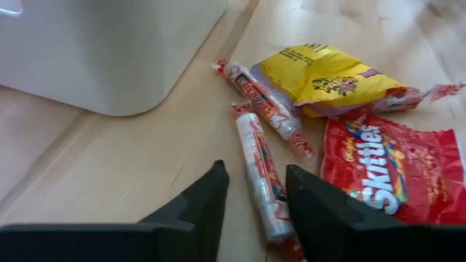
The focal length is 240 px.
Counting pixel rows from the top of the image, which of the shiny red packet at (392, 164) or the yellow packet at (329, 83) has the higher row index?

The shiny red packet.

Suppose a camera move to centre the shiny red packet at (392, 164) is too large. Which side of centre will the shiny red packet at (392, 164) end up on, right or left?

Left.

